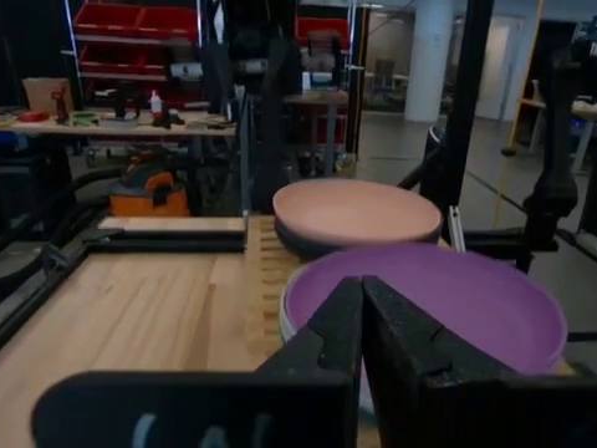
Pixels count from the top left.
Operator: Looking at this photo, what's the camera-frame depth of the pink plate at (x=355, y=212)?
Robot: About 19.0 in.
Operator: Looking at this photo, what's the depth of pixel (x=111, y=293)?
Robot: About 27.7 in.
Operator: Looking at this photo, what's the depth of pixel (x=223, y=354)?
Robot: About 22.3 in.
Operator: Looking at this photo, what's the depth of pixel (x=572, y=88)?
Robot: About 30.9 in.
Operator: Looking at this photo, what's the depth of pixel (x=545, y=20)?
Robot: About 182.4 in.
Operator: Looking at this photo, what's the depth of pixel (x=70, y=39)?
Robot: About 157.5 in.
